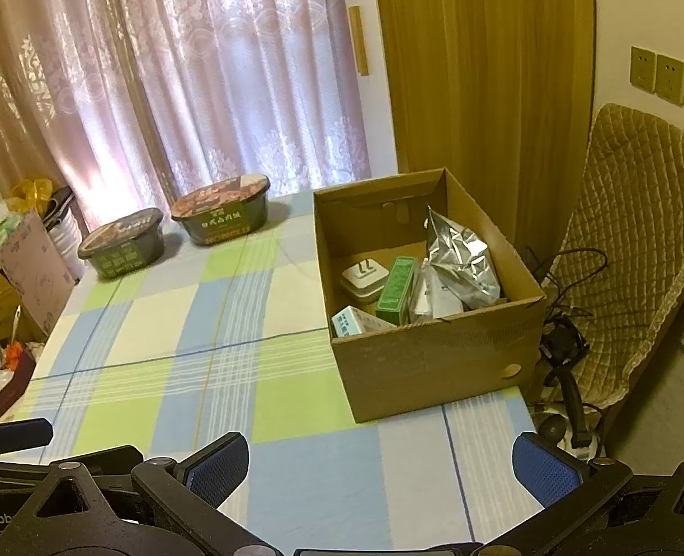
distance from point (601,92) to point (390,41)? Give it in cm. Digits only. 50.4
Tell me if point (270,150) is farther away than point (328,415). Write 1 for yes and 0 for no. 1
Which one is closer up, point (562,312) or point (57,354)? point (57,354)
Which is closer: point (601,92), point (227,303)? point (227,303)
